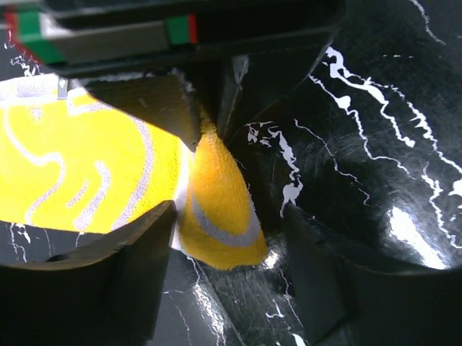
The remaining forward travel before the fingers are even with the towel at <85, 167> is 2.3 inches.
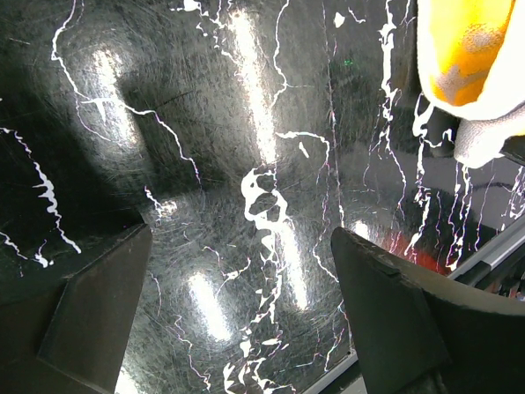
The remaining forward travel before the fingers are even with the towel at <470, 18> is 5.0 inches.
